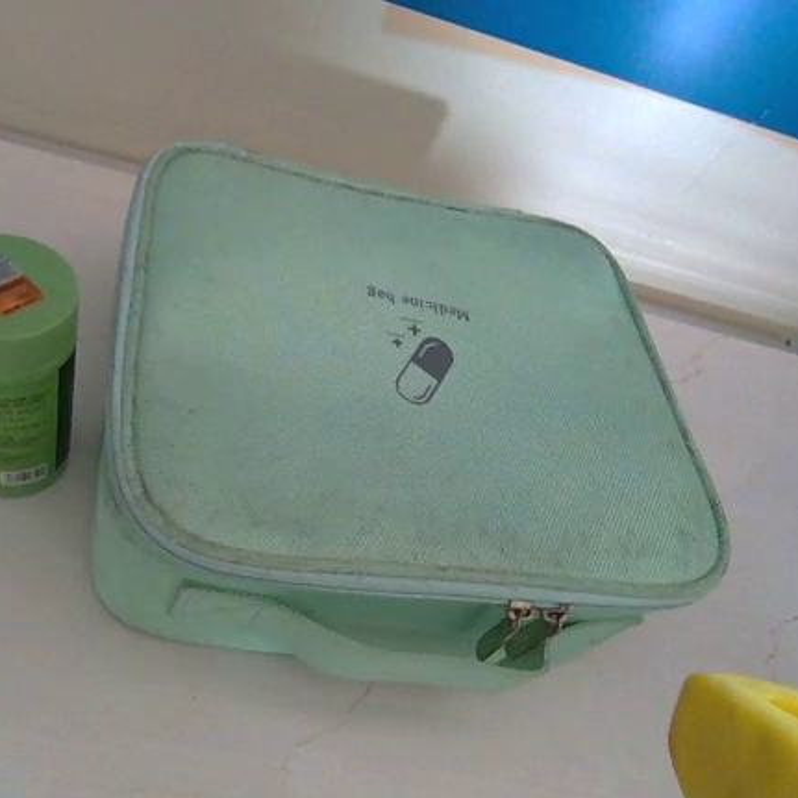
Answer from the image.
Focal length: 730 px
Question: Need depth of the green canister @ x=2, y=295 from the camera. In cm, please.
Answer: Estimated at 24 cm.

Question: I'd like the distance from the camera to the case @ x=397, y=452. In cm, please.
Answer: I'd say 28 cm.

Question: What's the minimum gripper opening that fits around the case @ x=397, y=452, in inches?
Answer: About 10 in, judging by the image.

